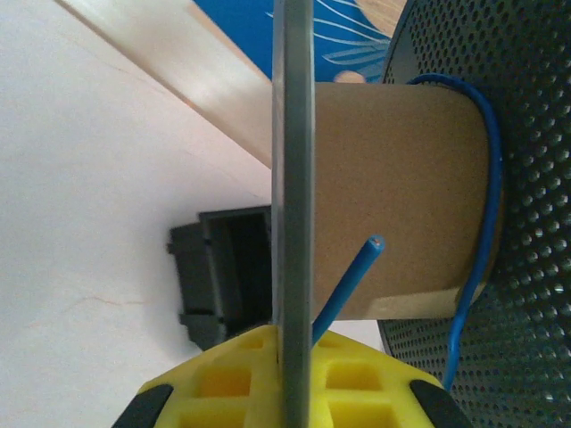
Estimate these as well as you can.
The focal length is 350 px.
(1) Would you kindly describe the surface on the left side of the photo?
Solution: It is a pale, whitish surface with a few faint marks.
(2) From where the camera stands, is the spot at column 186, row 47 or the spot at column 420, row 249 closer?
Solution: the spot at column 420, row 249
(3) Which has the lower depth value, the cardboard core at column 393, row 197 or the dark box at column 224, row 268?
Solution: the cardboard core
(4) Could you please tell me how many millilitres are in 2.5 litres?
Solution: 2,500 millilitres
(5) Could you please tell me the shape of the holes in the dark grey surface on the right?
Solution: Small and round
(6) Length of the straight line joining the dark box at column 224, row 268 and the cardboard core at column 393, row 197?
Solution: 44.0 centimetres
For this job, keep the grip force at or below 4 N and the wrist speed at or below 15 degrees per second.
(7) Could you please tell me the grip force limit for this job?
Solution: The grip force limit is 4 N.
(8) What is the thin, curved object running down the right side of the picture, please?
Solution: A blue wire
